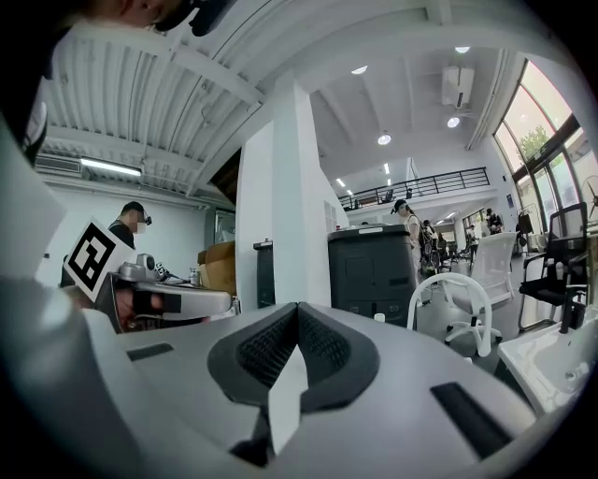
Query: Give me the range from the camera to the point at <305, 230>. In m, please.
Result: 0.636m.
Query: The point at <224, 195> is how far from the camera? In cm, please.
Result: 273.5cm.
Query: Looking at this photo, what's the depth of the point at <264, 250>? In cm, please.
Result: 122.4cm.
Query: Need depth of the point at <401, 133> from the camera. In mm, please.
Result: 3925mm.
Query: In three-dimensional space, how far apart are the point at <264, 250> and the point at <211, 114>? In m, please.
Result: 1.801m.
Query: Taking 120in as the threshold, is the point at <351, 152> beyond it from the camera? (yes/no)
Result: Yes.
